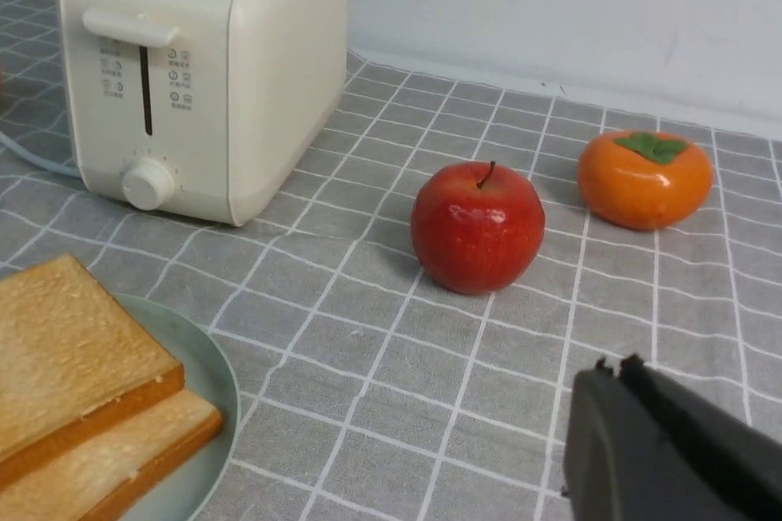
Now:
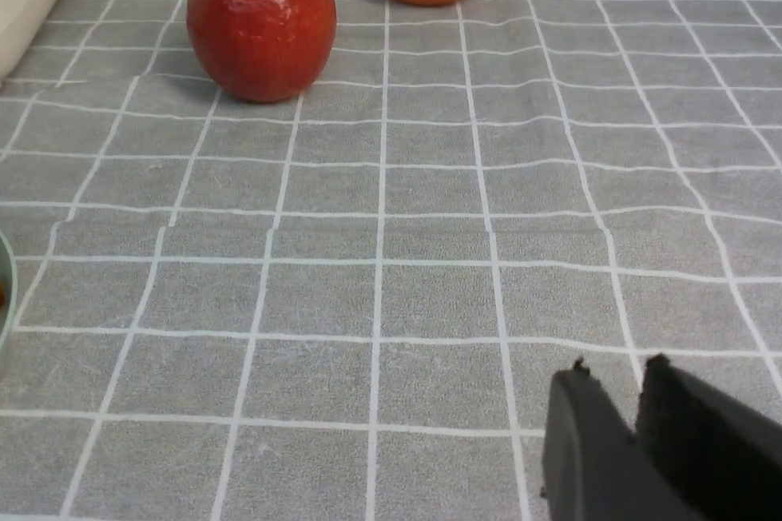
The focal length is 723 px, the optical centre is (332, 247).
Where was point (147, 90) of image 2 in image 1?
[361, 256]
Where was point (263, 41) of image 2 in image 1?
[476, 250]
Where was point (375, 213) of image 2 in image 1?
[544, 436]
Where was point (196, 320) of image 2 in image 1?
[370, 496]
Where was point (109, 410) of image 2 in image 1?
out of view
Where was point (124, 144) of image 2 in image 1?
[335, 303]
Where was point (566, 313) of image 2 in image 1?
out of view
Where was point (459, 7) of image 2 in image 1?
[657, 236]
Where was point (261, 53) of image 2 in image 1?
[471, 259]
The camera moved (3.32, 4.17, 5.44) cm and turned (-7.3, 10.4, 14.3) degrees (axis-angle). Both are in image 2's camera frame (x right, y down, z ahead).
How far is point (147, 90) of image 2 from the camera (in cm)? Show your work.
In image 1: (361, 256)
Lens distortion: small
With the camera's turn undone = (361, 256) rotated by (7.3, -10.4, -14.3) degrees = (220, 173)
Shift in y = 173 - 90 = 83 px
Pixels from centre = 173 - 247 = -74 px
Depth = (focal length * move down - pixels from centre * move ahead) / shift = (723 * 4.17 - (-74) * 5.44) / 83 = (3014.91 - (-402.56)) / 83 = 3417.47 / 83 = 41.2 cm
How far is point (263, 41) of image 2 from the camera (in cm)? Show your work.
In image 1: (476, 250)
Lens distortion: small
With the camera's turn undone = (476, 250) rotated by (7.3, -10.4, -14.3) degrees = (330, 140)
Shift in y = 140 - 41 = 99 px
Pixels from centre = 140 - 247 = -107 px
Depth = (focal length * move down - pixels from centre * move ahead) / shift = (723 * 4.17 - (-107) * 5.44) / 99 = (3014.91 - (-582.08)) / 99 = 3596.99 / 99 = 36.3 cm
